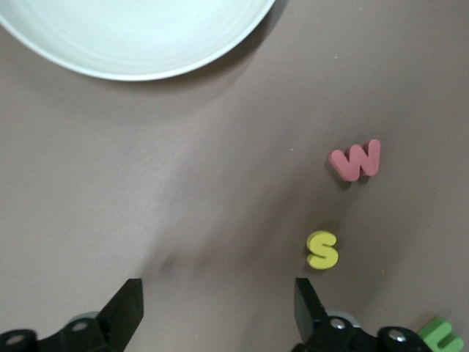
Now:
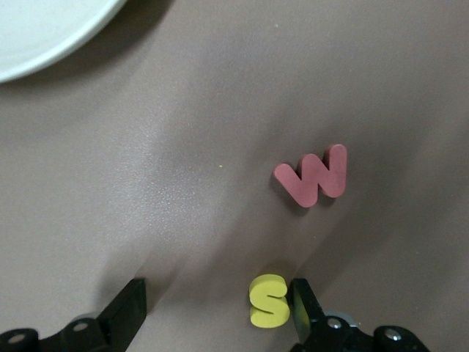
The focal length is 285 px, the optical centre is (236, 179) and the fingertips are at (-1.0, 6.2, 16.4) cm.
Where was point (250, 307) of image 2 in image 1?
[309, 254]
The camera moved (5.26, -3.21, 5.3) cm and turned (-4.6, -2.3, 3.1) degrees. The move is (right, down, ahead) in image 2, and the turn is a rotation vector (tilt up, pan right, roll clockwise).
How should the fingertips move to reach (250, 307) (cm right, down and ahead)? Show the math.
In image 1: (309, 254)
Lens distortion: small
With the camera's turn undone = (309, 254) rotated by (4.6, 2.3, -3.1) degrees = (323, 226)
Parallax in y = 226 − 307 = -81 px
Pixels from centre = 226 − 179 = 47 px
Depth = (focal length × move down − pixels from centre × move ahead) ÷ parallax = (285 × (-3.21) − 47 × 5.3) ÷ (-81) = (-914.85 − 249.1) ÷ (-81) = -1163.95 ÷ (-81) = 14.4 cm
Right of the camera = (x − centre x) × depth ÷ focal length = (250 − 236) × 14.4 ÷ 285 = 0.7 cm
Down from the camera = (y − centre y) × depth ÷ focal length = (307 − 179) × 14.4 ÷ 285 = 6.5 cm
Offset = (right, down, depth) − fingertips = (0.7, 6.5, 14.4) − (-1.0, 6.2, 16.4) = (1.7, 0.3, -2.0) cm
Between the fingers? yes
